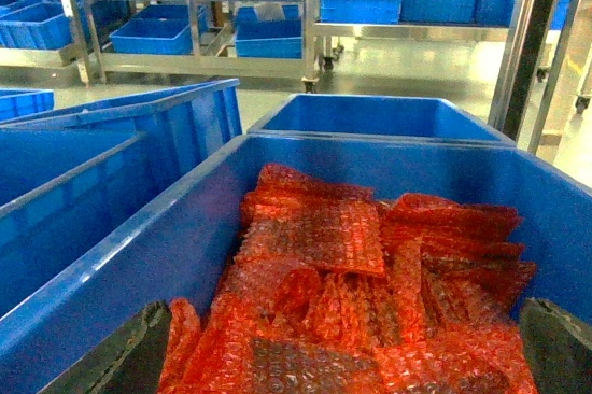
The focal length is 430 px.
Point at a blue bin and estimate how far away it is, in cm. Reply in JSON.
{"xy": [308, 114], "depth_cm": 98.3}
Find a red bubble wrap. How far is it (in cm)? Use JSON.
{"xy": [334, 238], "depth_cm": 43.8}
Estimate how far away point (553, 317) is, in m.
0.09
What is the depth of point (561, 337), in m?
0.08
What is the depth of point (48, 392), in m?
0.07
